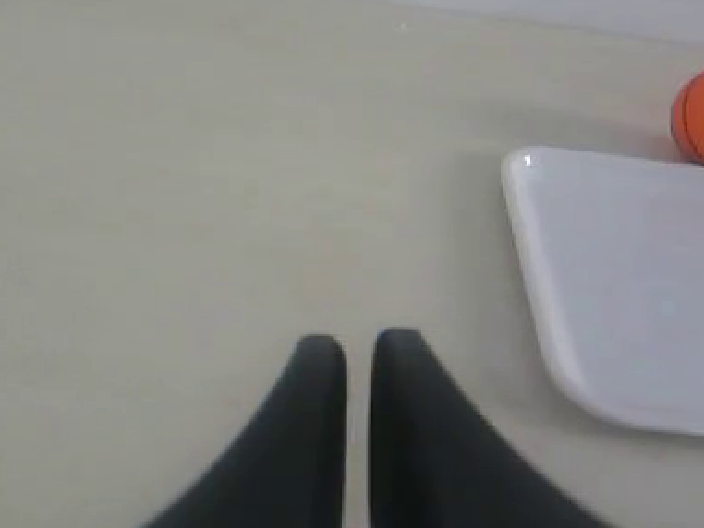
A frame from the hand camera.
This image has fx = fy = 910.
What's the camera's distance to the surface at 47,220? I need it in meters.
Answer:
The depth is 0.412 meters.
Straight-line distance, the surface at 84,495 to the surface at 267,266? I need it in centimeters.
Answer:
About 13.5 centimeters apart.
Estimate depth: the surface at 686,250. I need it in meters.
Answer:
The surface at 686,250 sits about 0.457 meters away.
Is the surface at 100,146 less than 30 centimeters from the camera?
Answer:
Nope.
